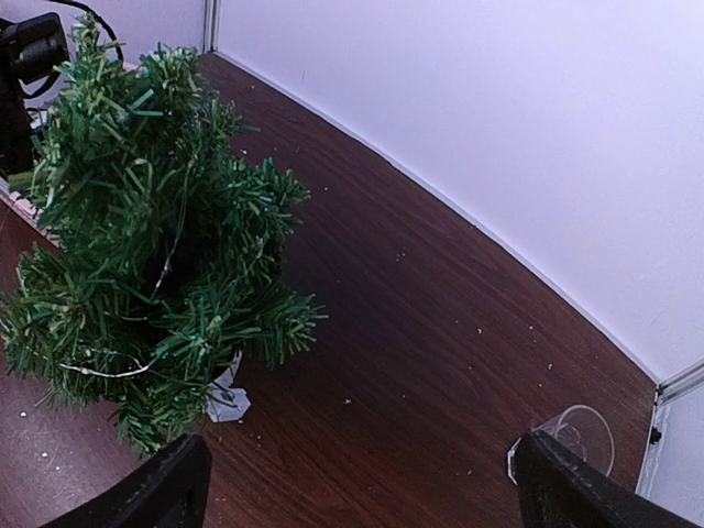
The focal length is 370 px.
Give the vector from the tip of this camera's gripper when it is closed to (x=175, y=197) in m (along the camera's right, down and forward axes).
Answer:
(-0.071, -0.079, 0.037)

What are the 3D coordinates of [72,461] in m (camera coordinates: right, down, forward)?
(-0.255, 0.178, 0.231)

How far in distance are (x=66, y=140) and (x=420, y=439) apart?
36.3 cm

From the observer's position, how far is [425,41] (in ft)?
1.56

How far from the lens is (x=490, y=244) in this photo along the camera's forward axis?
1.771 feet

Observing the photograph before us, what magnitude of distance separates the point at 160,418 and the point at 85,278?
0.07 meters

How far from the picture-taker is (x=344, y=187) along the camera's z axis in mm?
530

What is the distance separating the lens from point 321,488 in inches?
11.30

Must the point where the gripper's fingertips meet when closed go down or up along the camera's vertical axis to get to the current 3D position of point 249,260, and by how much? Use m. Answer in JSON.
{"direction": "up", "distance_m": 0.055}

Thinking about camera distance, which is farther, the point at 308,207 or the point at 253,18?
the point at 253,18

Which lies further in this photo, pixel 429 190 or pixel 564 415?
pixel 429 190

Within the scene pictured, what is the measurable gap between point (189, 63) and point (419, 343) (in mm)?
353

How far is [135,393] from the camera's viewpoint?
14.9 cm

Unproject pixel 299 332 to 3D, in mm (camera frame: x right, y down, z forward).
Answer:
(-27, 33, 170)

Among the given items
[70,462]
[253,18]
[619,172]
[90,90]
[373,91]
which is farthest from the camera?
[253,18]

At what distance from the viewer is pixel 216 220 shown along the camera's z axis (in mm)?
156

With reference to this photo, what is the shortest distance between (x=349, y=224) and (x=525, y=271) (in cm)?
27.4

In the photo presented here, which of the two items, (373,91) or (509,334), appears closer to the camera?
(509,334)

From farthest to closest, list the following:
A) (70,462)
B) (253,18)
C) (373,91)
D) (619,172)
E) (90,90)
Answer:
1. (253,18)
2. (373,91)
3. (619,172)
4. (70,462)
5. (90,90)

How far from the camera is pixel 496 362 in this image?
0.41m

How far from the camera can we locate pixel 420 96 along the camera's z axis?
1.740 ft

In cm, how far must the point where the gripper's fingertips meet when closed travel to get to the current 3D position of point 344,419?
26.0

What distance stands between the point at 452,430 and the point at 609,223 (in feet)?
1.17

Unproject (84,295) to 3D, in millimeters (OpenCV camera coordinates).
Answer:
(-92, 11, 102)

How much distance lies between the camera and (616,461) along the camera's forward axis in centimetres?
36.2

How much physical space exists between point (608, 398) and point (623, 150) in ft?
1.11

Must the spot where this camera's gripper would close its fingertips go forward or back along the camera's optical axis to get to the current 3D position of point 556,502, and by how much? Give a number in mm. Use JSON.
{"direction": "back", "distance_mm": 19}
